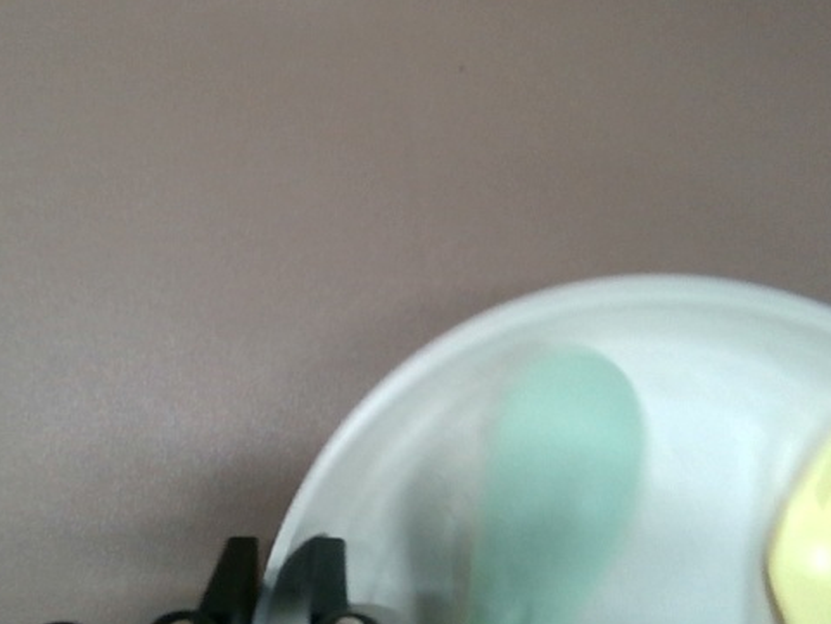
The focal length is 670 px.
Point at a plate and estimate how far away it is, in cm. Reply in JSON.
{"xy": [743, 370], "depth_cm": 15.9}
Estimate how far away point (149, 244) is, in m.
0.188
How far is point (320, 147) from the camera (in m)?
0.194
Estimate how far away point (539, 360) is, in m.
0.161
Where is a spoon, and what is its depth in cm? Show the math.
Location: (558, 495)
Opposite edges: (484, 490), (630, 514)
Size in pixels = sqrt((630 - 484)^2 + (514 - 490)^2) = 148 px
True size: about 3.6 cm
Distance = focal length * true size / size in pixels = 670 * 3.6 / 148 = 16.3 cm
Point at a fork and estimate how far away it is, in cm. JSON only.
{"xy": [821, 555], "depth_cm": 15.8}
